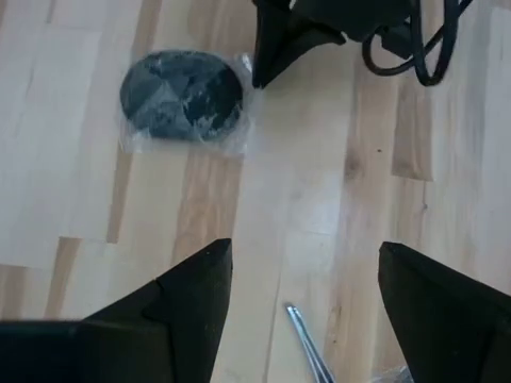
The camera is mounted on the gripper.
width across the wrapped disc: 7.5 cm
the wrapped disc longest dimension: 11.2 cm
